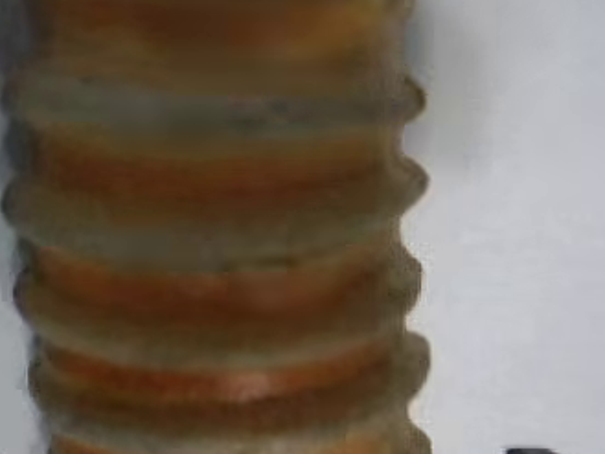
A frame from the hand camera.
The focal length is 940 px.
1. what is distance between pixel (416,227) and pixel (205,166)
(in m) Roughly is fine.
approximately 0.06 m
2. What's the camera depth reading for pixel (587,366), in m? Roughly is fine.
approximately 0.18 m
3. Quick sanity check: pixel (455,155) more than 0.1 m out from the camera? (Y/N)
Y
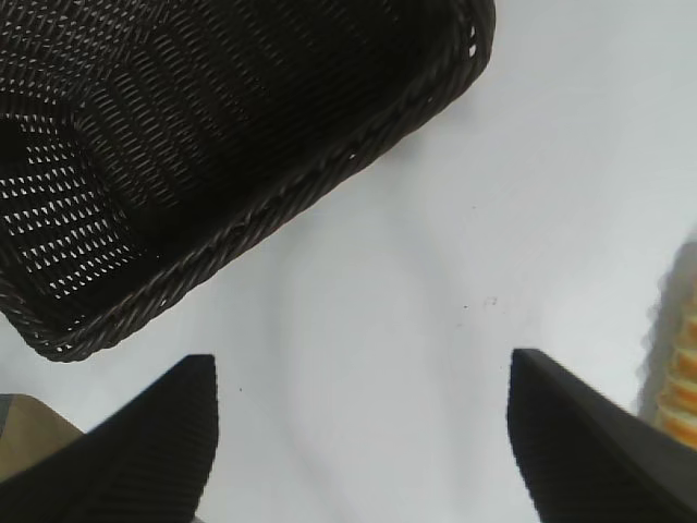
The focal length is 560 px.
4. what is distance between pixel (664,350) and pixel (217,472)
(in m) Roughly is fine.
approximately 0.28 m
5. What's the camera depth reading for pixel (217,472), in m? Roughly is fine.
approximately 0.37 m
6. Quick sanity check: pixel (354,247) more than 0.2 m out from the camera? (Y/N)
Y
